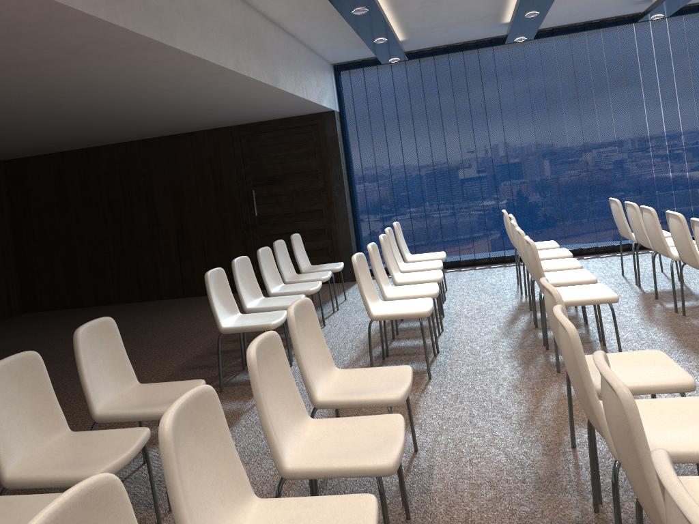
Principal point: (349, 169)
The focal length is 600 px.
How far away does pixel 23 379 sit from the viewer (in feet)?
8.87

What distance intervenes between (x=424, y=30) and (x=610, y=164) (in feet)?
10.4

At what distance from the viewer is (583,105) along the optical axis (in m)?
8.11

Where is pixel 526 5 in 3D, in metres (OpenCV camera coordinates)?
(1.72, -1.60, 5.82)

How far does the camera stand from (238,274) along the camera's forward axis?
5.36m

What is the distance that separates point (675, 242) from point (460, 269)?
386 centimetres

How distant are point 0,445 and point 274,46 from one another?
4324 mm

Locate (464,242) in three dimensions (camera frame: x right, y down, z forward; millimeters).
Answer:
(1621, 1028, 8432)

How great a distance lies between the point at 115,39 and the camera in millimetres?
3482

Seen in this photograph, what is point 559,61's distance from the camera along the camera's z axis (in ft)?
26.7

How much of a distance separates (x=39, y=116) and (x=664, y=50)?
7550 mm

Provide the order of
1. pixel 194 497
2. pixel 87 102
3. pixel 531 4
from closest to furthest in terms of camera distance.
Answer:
pixel 194 497
pixel 87 102
pixel 531 4

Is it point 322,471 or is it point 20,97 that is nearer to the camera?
point 322,471

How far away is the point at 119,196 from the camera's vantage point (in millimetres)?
9174

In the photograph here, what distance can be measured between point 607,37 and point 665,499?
786 centimetres

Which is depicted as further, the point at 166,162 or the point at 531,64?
the point at 166,162

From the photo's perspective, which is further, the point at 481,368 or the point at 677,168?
the point at 677,168

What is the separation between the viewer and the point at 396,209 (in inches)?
338

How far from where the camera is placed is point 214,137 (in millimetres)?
8872

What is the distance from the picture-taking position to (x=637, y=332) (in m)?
4.66

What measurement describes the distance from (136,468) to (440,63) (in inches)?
255

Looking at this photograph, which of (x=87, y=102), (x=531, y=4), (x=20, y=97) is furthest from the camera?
(x=531, y=4)

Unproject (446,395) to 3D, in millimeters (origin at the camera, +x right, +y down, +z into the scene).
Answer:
(630, 1472, 3899)
